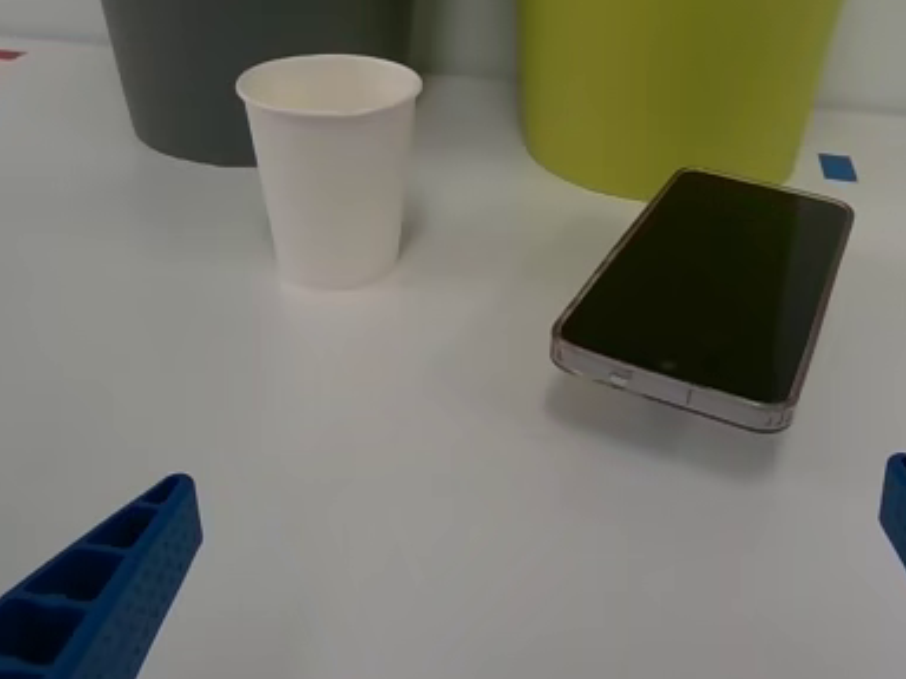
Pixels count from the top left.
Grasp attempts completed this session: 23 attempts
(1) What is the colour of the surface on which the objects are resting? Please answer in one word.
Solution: White
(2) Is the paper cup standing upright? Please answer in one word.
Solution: Yes
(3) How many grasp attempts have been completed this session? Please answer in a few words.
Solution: 23 attempts
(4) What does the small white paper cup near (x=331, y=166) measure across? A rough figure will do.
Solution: That'd be about 2 inches.
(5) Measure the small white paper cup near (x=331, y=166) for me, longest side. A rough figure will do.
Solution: Best guess, 4 inches.
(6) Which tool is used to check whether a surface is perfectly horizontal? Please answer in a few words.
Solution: A spirit level
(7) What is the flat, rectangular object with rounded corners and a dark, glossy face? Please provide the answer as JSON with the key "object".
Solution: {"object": "smartphone"}
